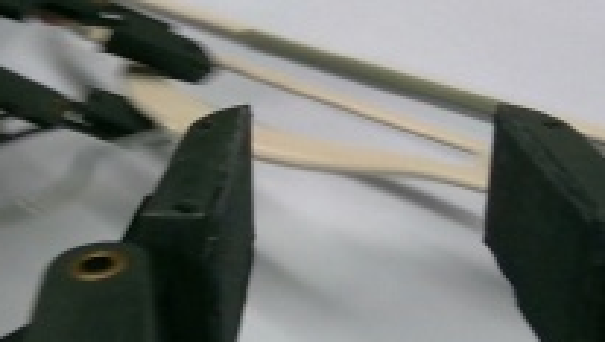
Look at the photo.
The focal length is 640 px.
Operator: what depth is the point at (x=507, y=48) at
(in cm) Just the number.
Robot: 28.1
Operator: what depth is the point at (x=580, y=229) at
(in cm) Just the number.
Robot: 7.4
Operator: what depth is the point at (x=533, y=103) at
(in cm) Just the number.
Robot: 25.6
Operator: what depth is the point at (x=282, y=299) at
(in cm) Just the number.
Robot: 22.1
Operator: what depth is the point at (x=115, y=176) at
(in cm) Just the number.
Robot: 27.4
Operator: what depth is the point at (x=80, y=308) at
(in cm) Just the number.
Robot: 6.5
